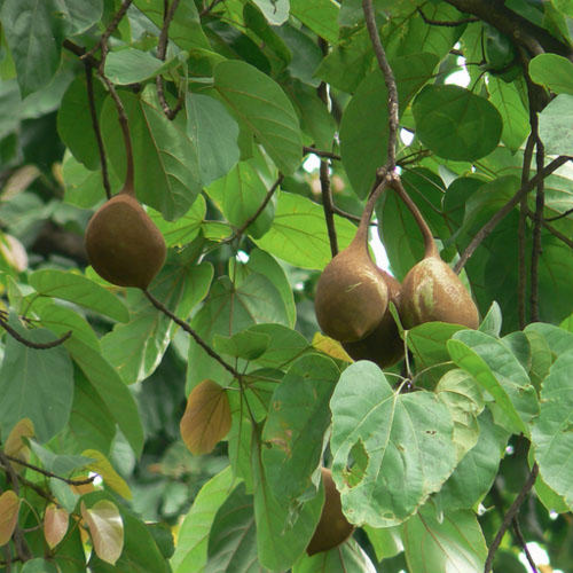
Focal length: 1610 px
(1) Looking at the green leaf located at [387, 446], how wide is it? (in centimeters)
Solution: 8.6 cm
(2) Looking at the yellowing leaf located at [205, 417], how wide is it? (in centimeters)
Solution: 3.5 cm
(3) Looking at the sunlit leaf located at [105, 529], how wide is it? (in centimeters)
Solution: 2.4 cm
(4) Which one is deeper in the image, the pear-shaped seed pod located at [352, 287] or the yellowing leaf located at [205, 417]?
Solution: The yellowing leaf
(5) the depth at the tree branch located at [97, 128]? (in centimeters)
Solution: 117.9 cm
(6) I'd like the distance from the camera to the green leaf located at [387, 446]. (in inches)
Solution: 34.0 in
